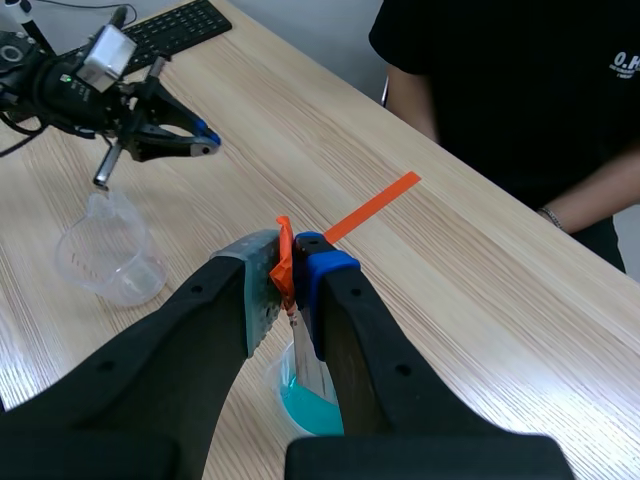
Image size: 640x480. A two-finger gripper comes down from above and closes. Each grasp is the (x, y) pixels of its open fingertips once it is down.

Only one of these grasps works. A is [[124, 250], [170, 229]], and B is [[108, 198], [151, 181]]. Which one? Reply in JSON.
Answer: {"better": "A", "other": "misses"}

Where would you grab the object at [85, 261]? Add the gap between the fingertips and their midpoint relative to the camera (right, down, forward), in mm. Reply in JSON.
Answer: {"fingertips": [[129, 256], [173, 262]], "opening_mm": 52, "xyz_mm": [-187, 23, 418]}

